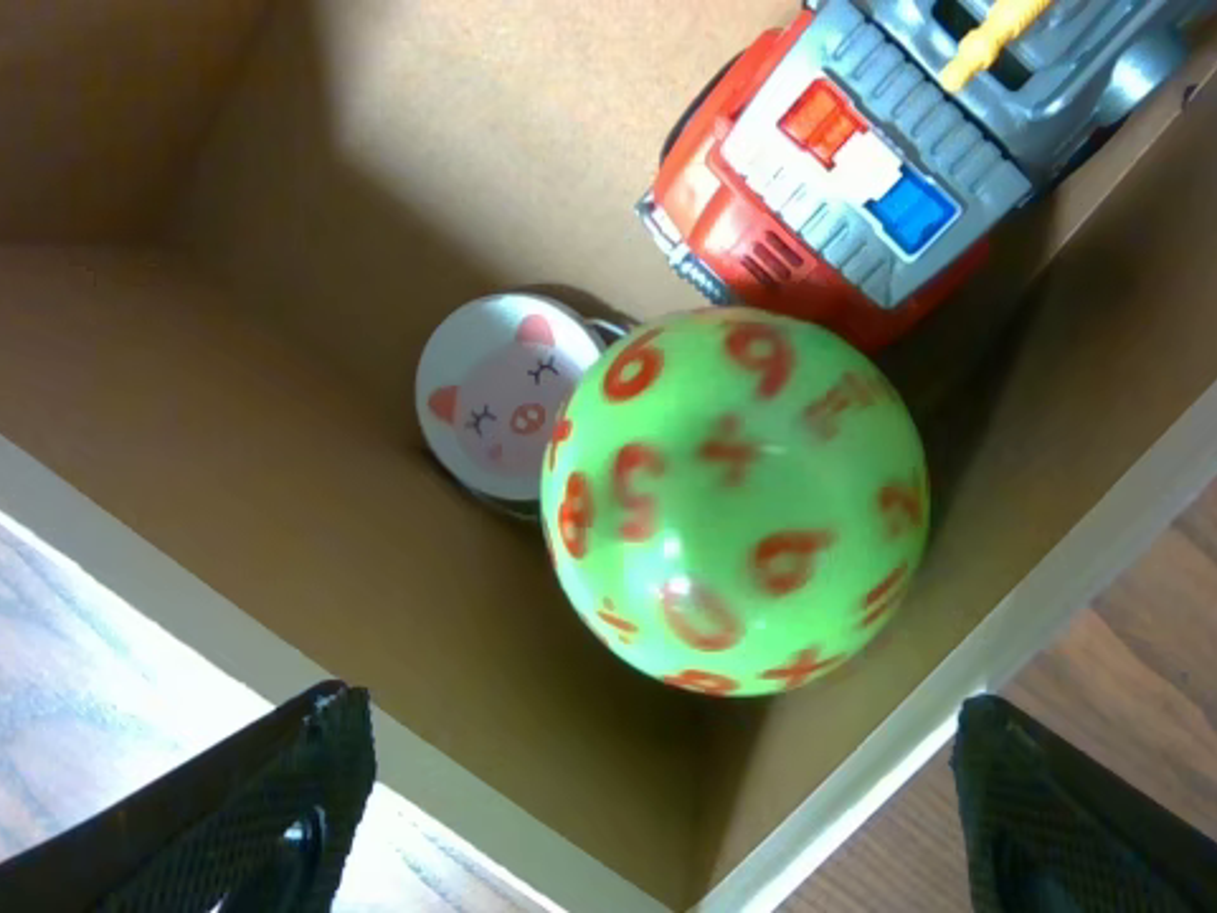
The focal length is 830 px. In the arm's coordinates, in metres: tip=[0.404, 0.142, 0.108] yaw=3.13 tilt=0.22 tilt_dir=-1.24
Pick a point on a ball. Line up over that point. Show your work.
Ball: at (734, 480)
Where the gripper would land: (671, 644)
Offset right in the image ≈ 0.009 m
Offset up in the image ≈ 0.026 m
Image right, in the arm's axes = (cos(yaw), sin(yaw)) = (cos(3.13), sin(3.13)) = (-1.000, 0.012)
Image up, in the arm's axes = (-sin(yaw), cos(yaw)) = (-0.012, -1.000)
Move = offset right · image right + offset up · image up = 0.009 · (-1.000, 0.012) + 0.026 · (-0.012, -1.000) = (-0.009, -0.026) m
Target = tip + move = (0.404, 0.142) + (-0.009, -0.026) = (0.395, 0.116) m
Distance to move = √((-0.009)² + (-0.026)²) = 0.028 m
Lined up before moving (within 0.02 m)? 0.028 ≥ 0.02, so no
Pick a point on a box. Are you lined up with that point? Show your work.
Box: at (193, 194)
Where the gripper would land: (671, 644)
Offset right in the image ≈ -0.125 m
Offset up in the image ≈ 0.074 m
Image right, in the arm's axes = (cos(yaw), sin(yaw)) = (cos(3.13), sin(3.13)) = (-1.000, 0.012)
Image up, in the arm's axes = (-sin(yaw), cos(yaw)) = (-0.012, -1.000)
Move = offset right · image right + offset up · image up = -0.125 · (-1.000, 0.012) + 0.074 · (-0.012, -1.000) = (0.124, -0.075) m
Target = tip + move = (0.404, 0.142) + (0.124, -0.075) = (0.528, 0.067) m
Distance to move = √(0.124² + (-0.075)²) = 0.145 m
Lined up (within 0.02 m)? 0.145 ≥ 0.02, so no
